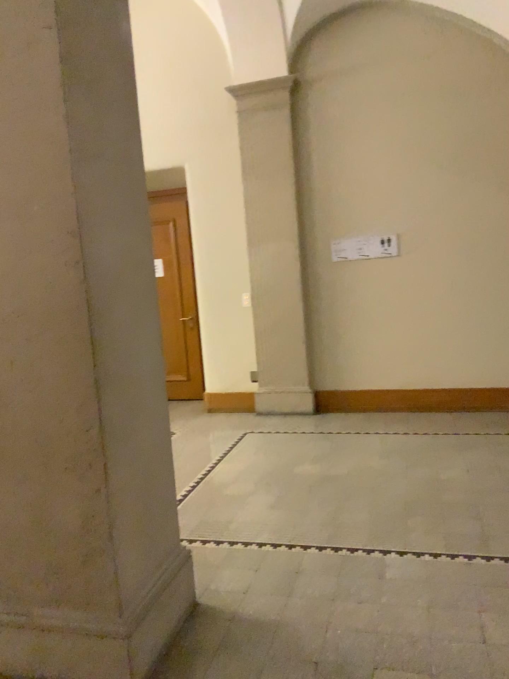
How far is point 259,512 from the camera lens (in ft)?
11.1

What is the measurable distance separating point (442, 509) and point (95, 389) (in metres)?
2.25

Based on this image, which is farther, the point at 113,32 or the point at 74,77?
the point at 113,32

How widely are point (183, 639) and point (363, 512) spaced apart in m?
1.40

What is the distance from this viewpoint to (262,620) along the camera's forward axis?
232cm

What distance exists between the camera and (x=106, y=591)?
200 centimetres

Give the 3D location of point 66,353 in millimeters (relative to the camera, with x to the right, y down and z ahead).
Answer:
(-644, 71, 1934)

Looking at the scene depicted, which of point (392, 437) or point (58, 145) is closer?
point (58, 145)

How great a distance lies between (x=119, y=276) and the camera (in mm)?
2094

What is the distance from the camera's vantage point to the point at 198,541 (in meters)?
3.07

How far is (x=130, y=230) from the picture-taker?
2.18 meters

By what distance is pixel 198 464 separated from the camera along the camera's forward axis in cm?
431

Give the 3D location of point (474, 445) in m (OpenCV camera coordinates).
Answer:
(1.68, 0.86, 4.28)

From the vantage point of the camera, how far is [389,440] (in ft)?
15.0

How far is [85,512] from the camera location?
198 cm

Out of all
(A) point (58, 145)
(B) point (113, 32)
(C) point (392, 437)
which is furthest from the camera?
(C) point (392, 437)

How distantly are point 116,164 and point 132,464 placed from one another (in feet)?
3.67

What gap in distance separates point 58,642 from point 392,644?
4.07ft

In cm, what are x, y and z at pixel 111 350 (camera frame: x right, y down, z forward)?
(-51, 6, 201)

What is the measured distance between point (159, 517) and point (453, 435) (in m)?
3.11

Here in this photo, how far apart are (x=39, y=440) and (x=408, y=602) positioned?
1.65 m

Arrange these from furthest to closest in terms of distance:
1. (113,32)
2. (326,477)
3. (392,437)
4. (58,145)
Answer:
1. (392,437)
2. (326,477)
3. (113,32)
4. (58,145)
